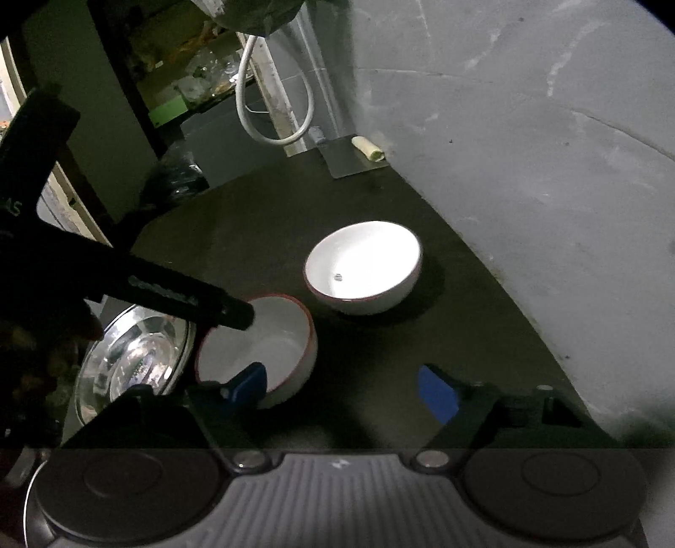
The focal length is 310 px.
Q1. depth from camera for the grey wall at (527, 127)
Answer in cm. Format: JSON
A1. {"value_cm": 12.6}

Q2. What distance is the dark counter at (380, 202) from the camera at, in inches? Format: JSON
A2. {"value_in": 13.6}

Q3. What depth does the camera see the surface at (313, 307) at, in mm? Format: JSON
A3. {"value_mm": 258}

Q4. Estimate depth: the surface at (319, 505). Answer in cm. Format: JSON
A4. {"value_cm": 4.3}

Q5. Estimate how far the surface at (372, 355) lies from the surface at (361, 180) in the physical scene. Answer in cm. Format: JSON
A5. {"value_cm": 27.0}

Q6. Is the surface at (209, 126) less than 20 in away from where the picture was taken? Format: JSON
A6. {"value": false}

